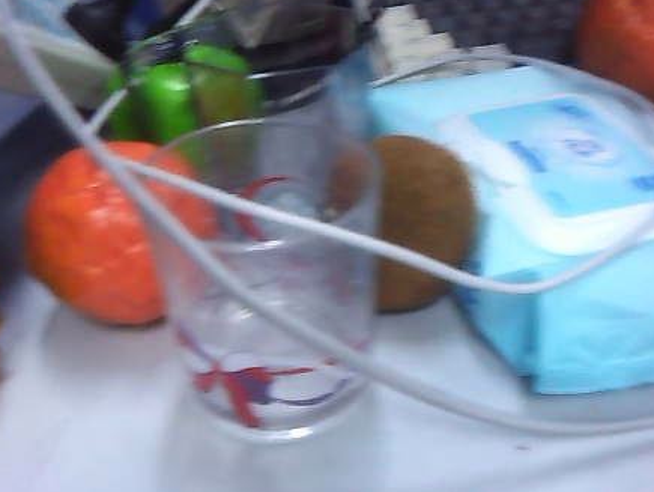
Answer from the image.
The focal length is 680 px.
[request] Work out how far point x=42, y=315 is from the camera's viewpoint.
[reply] 0.302 m
[request] Does point x=569, y=119 sit beyond the 0.5 m mark from the camera? (Y/N)
[reply] N
[request] Estimate the camera's range to point x=196, y=169.
[reply] 0.243 m
[request] closer one? point x=263, y=480 / point x=30, y=164
[reply] point x=263, y=480
[request] Work out how far point x=109, y=361 is from the camera's viewpoint.
[reply] 0.278 m
[request] In three-dimensional space, how far apart are point x=109, y=361 and point x=196, y=169?
[reply] 0.094 m
[request] How far apart, point to point, are point x=281, y=62 and point x=263, y=480?
[reply] 0.292 m
